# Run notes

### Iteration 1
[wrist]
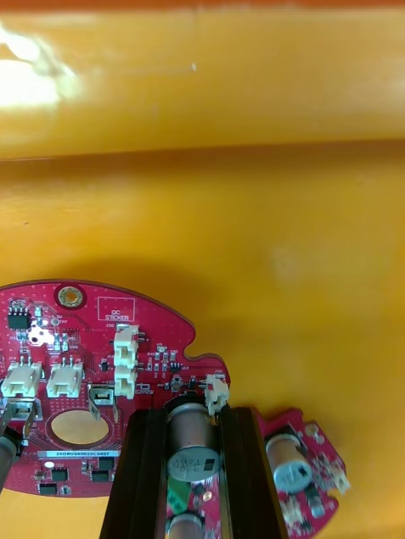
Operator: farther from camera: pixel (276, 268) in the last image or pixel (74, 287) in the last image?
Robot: It's pixel (276, 268) in the last image.
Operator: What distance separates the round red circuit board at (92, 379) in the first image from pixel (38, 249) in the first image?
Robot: Around 2 inches.

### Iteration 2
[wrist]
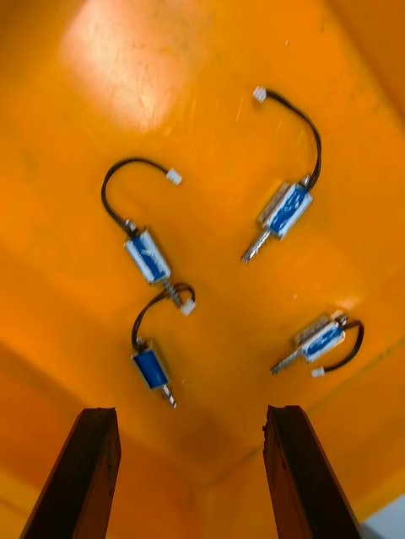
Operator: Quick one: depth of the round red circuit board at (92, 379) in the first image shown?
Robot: Looks like 4 inches.
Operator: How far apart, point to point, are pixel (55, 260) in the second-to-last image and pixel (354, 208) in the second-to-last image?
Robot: approx 4 inches
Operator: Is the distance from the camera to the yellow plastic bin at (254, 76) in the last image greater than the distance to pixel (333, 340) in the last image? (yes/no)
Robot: No.
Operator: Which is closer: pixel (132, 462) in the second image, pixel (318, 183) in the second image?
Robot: Pixel (318, 183) in the second image is closer to the camera.
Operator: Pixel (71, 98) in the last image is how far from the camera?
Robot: Roughly 7 inches.
